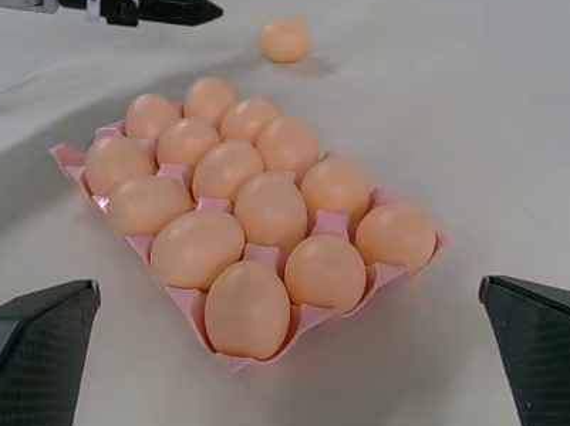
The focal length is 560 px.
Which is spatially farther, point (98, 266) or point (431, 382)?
point (98, 266)

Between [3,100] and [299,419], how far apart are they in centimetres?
39.9

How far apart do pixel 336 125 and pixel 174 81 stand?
0.530 ft

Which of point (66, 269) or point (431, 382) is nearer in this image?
point (431, 382)

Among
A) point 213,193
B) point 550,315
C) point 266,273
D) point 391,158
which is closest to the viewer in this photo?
point 550,315

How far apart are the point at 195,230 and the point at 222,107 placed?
6.17 inches

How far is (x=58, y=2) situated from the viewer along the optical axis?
0.455 meters

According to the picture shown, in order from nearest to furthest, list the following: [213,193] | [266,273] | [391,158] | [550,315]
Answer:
[550,315], [266,273], [213,193], [391,158]

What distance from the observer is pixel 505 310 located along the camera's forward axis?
98 mm

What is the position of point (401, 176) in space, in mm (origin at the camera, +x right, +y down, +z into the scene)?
(81, -25, 398)

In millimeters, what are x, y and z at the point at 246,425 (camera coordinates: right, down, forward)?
(-17, 95, 246)

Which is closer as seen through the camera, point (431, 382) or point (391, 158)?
point (431, 382)

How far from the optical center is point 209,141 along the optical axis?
35.8 cm

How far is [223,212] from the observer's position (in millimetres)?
292

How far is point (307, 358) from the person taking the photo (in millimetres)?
276

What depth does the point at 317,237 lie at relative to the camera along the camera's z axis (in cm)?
27.6

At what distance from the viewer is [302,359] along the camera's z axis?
275mm

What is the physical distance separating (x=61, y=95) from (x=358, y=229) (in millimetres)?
325

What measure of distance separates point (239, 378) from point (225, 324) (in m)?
0.035

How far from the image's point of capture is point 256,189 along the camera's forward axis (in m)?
0.305

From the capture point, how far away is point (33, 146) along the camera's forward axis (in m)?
0.430

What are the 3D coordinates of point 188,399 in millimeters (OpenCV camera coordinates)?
(-45, 88, 257)

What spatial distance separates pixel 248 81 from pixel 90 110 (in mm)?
140
